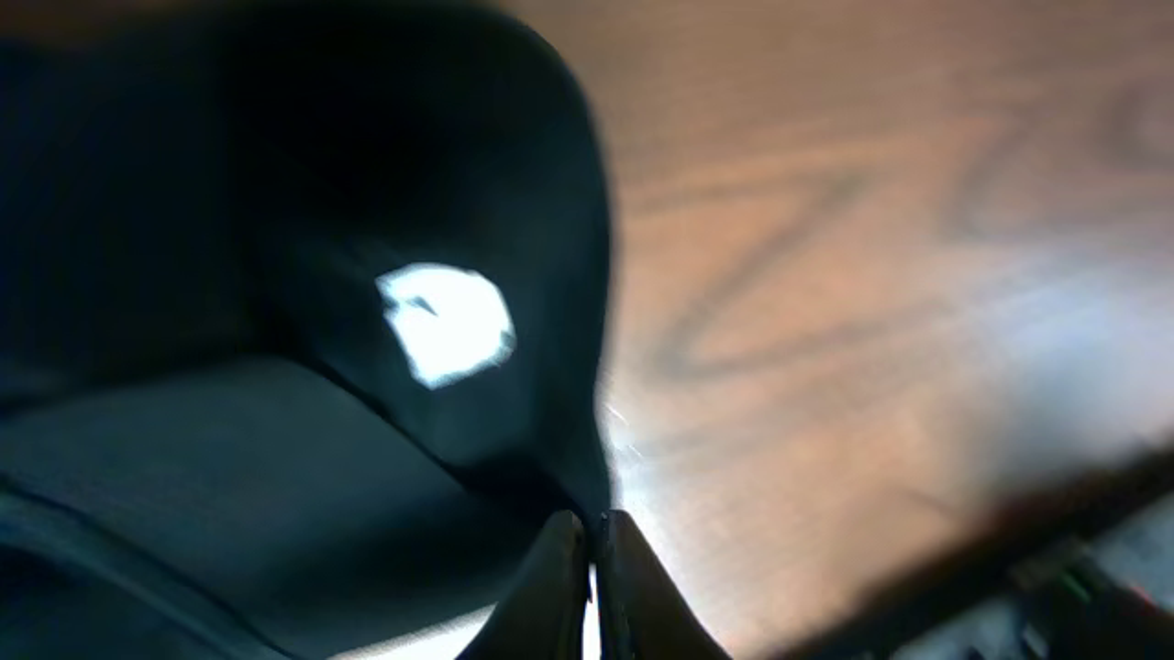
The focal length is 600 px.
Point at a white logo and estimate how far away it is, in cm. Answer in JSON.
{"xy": [446, 312], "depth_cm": 18.2}
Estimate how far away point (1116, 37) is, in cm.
24.9
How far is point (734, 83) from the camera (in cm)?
20.2
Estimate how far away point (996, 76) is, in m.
0.235
